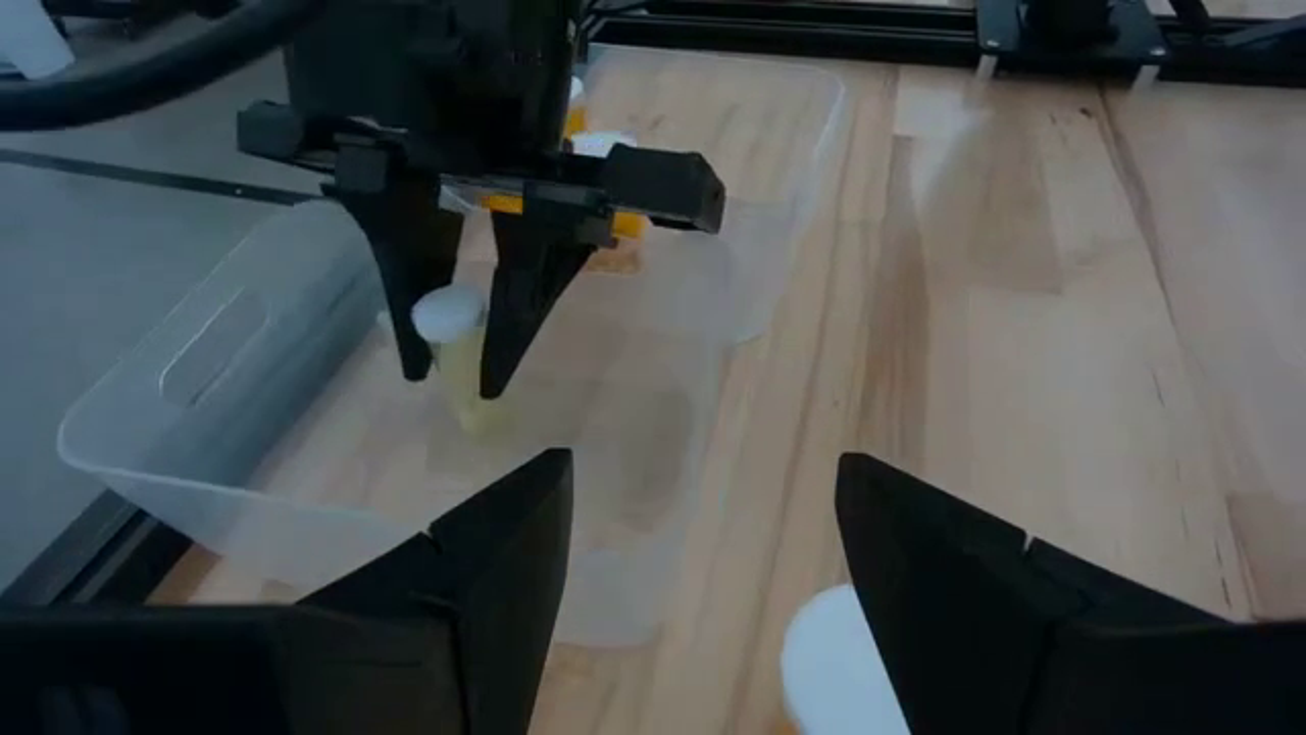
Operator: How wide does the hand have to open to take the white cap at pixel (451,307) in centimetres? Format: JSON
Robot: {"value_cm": 2.7}
